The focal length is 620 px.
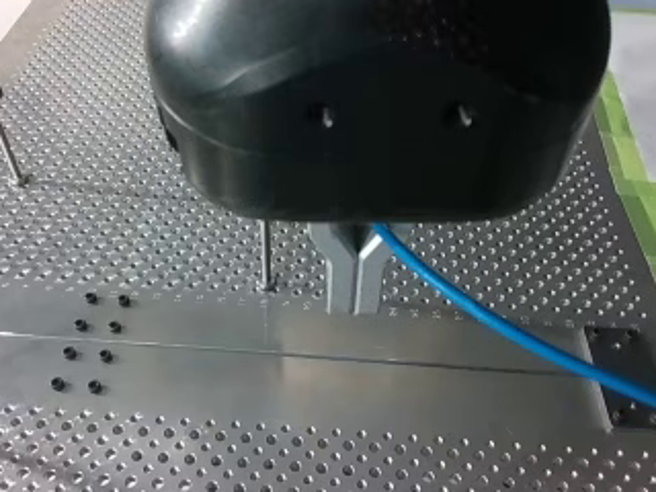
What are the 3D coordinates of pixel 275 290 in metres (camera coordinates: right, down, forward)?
(-0.050, 0.042, 0.589)

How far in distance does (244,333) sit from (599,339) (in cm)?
32.2

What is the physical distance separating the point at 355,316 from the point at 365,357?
4.4 centimetres

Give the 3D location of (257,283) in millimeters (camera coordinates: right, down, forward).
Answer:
(-68, 36, 592)

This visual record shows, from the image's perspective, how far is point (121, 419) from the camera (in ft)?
1.600

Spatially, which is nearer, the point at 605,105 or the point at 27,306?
the point at 27,306

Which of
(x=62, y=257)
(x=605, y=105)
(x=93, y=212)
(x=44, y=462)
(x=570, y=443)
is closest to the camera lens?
(x=44, y=462)

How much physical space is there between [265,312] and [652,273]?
0.393 m

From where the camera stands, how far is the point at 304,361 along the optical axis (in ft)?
1.762

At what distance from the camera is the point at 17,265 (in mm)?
586

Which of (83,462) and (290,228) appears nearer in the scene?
(83,462)

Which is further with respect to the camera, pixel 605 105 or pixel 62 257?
pixel 605 105

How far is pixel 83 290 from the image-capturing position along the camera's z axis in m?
0.571

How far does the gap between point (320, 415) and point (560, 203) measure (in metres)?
0.373

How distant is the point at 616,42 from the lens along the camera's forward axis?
96.4cm

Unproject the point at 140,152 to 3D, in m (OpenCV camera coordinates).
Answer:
(-0.215, -0.107, 0.711)

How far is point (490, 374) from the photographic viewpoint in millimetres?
542

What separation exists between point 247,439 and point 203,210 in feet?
0.867

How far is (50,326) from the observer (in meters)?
0.542

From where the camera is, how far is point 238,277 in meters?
0.595

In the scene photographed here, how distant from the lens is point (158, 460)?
468 mm

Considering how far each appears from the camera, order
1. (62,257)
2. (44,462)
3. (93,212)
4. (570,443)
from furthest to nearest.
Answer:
1. (93,212)
2. (62,257)
3. (570,443)
4. (44,462)

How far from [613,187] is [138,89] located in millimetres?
587
